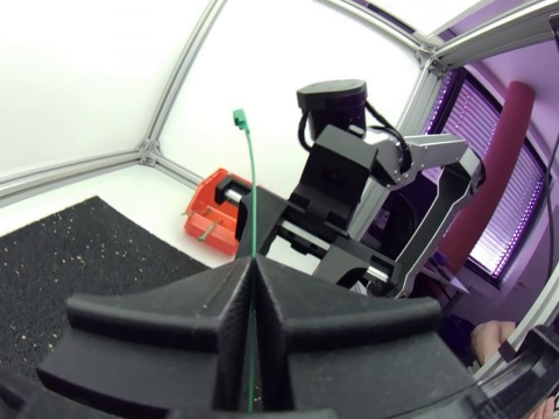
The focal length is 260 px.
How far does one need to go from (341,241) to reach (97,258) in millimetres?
362

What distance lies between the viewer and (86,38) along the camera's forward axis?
0.324m

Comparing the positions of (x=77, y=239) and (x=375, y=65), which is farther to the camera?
(x=375, y=65)

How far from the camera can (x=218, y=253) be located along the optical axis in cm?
57.0

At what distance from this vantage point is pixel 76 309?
0.034 metres

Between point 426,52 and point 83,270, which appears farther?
point 426,52

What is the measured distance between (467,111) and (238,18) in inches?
106.99

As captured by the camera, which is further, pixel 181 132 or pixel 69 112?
pixel 181 132

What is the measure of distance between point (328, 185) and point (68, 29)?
50.2 cm

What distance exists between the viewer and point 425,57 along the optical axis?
0.658m

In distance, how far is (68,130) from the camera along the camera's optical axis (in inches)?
16.59

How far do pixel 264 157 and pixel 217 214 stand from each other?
0.237 meters

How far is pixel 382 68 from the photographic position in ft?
2.335

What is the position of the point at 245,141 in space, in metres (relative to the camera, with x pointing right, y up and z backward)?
(-0.106, 0.213, -0.802)

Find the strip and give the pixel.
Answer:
(254,199)

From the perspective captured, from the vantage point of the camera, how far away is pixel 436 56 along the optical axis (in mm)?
614

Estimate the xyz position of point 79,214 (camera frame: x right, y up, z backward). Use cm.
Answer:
(-36.5, -1.7, -38.6)

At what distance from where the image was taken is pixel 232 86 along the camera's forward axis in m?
0.752
